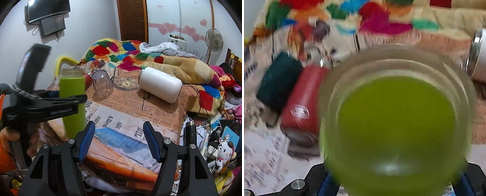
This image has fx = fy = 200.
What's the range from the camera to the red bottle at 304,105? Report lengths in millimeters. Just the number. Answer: 245
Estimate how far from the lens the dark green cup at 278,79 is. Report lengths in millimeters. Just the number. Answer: 287
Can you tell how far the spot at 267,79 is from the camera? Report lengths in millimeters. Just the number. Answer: 286
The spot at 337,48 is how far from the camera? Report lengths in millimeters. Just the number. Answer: 511
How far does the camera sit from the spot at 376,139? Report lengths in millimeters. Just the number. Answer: 81
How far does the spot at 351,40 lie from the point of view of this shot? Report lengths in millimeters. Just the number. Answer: 535
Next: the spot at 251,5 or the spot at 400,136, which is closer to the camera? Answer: spot at 400,136
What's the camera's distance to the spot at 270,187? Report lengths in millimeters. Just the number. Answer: 236
